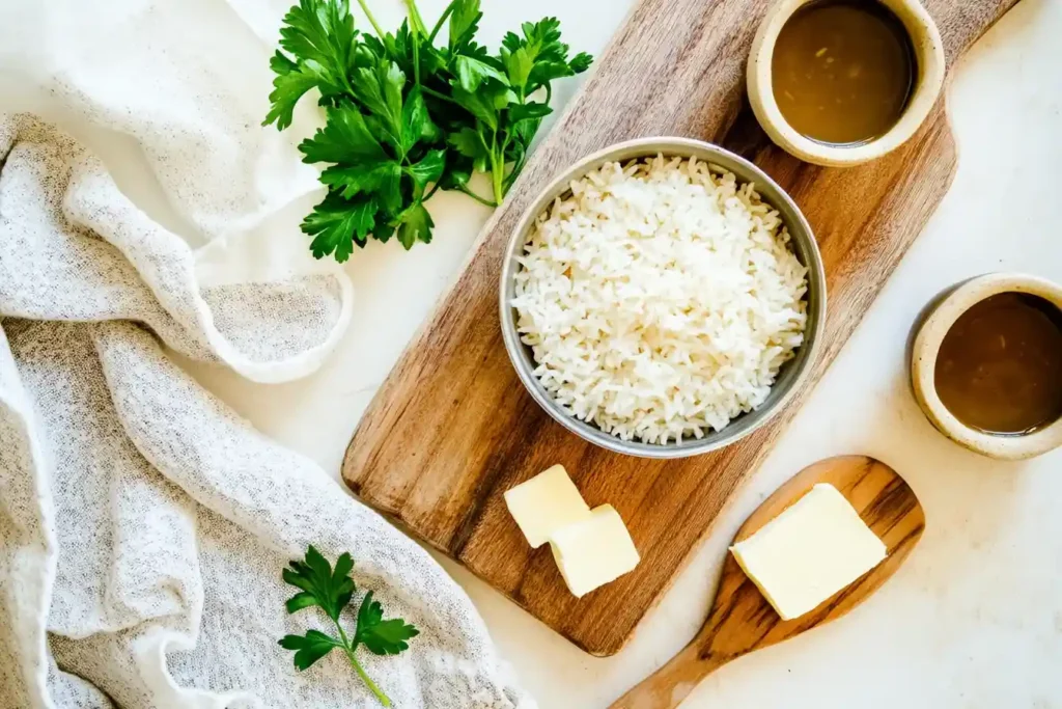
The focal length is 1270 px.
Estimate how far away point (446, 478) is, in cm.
57.3
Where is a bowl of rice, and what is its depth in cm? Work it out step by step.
Location: (663, 298)
Opposite edges: (503, 323), (822, 272)
Apparent size = sqrt((822 - 503)**2 + (323 - 272)**2) = 323 px
True size ~ 13.5 cm
Distance from the camera = focal length * true size / apparent size = 1270 * 13.5 / 323 = 53.1 cm
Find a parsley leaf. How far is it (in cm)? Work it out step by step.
Location: (340, 224)
Opposite edges: (310, 245), (374, 202)
Apparent size = sqrt((374 - 310)**2 + (245 - 202)**2) = 77 px
True size ~ 3.4 cm
Distance from the camera = focal length * true size / apparent size = 1270 * 3.4 / 77 = 56.1 cm
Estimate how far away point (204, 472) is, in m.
0.565
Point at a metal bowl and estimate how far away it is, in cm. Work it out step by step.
Location: (799, 246)
Opposite edges: (505, 342), (821, 258)
Apparent size = sqrt((821 - 505)**2 + (342 - 258)**2) = 327 px
True size ~ 13.7 cm
Distance from the camera = focal length * true size / apparent size = 1270 * 13.7 / 327 = 53.2 cm
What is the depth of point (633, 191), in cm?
53.4
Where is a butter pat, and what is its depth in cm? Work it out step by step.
Location: (809, 551)
Opposite edges: (754, 581), (865, 523)
Apparent size = sqrt((865 - 754)**2 + (581 - 523)**2) = 125 px
True size ~ 5.6 cm
Distance from the camera = focal length * true size / apparent size = 1270 * 5.6 / 125 = 56.9 cm
